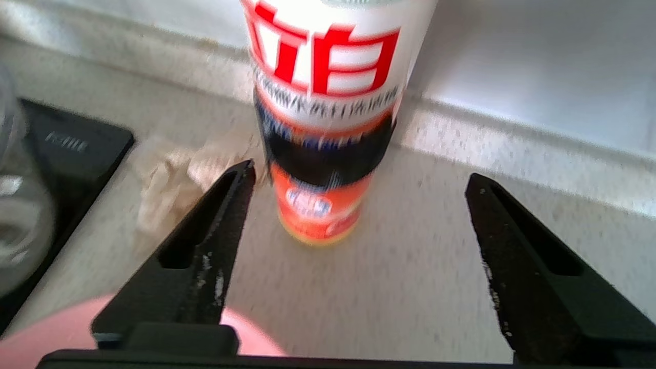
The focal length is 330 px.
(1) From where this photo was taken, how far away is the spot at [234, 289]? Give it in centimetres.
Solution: 19.6 centimetres.
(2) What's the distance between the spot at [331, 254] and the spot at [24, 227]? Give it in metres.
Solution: 0.162 metres.
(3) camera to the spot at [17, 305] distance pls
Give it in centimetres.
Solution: 17.2 centimetres.
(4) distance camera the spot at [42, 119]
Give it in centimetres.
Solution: 23.6 centimetres.
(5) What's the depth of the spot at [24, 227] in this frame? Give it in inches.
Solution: 6.6 inches.
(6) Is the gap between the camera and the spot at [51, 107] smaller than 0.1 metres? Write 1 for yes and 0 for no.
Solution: 0
